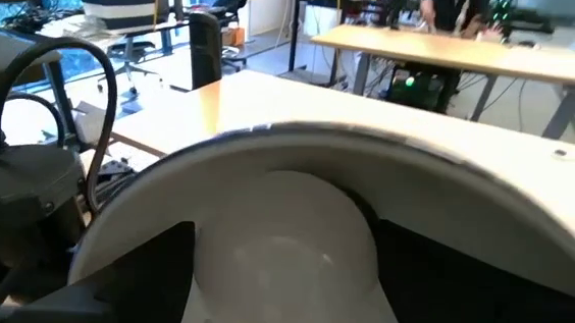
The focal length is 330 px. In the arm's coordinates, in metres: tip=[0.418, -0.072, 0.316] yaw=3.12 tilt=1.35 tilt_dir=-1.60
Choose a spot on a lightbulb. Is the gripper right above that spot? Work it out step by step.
Lightbulb: at (285, 252)
Where the gripper would land: (286, 235)
Offset right in the image ≈ -0.003 m
Offset up in the image ≈ -0.018 m
Image right, in the arm's axes = (cos(yaw), sin(yaw)) = (cos(3.12), sin(3.12)) = (-1.000, 0.022)
Image up, in the arm's axes = (-sin(yaw), cos(yaw)) = (-0.022, -1.000)
Move = offset right · image right + offset up · image up = -0.003 · (-1.000, 0.022) + (-0.018) · (-0.022, -1.000) = (0.003, 0.018) m
Target = tip + move = (0.418, -0.072) + (0.003, 0.018) = (0.421, -0.054) m
Length of the move = √(0.003² + 0.018²) = 0.018 m
Lined up (within 0.02 m)? 0.018 < 0.02, so yes
